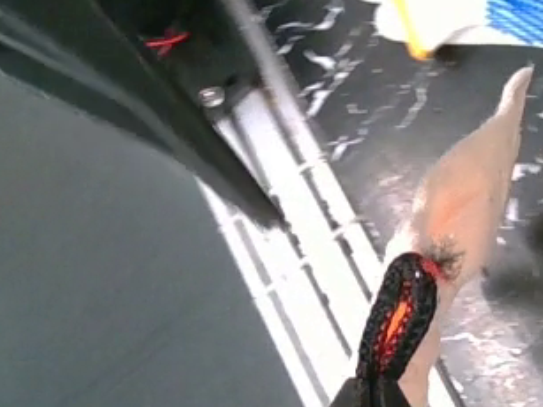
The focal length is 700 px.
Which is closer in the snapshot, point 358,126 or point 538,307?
point 538,307

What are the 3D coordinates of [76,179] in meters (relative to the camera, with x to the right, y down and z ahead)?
(-0.147, -0.016, 0.571)

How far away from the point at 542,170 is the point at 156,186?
0.276 metres

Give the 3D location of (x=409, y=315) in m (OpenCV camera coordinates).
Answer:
(0.027, 0.022, 0.135)

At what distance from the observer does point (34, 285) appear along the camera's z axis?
0.592 meters

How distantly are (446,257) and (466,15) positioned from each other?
0.216 m

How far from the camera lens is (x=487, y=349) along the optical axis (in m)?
0.361

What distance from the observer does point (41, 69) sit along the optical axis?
0.161 metres

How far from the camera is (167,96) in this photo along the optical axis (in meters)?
0.137

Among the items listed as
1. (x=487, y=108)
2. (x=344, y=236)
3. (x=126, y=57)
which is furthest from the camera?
(x=344, y=236)

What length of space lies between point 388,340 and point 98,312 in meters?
0.439

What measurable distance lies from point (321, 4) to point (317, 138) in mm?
83

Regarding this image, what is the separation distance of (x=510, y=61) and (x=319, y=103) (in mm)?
123

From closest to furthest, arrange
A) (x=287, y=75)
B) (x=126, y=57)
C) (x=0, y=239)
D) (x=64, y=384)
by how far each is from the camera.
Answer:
1. (x=126, y=57)
2. (x=287, y=75)
3. (x=64, y=384)
4. (x=0, y=239)

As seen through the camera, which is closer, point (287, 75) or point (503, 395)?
point (503, 395)

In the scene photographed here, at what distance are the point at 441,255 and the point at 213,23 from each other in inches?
13.63

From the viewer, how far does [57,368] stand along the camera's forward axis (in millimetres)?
567

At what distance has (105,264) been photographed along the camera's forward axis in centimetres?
54.5

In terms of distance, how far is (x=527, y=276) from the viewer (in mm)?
352

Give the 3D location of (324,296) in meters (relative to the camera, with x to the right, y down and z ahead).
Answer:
(0.033, 0.057, 0.428)

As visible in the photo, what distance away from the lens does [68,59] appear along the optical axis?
0.428 ft

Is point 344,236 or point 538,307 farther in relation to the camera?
point 344,236

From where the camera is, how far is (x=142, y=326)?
0.516 m
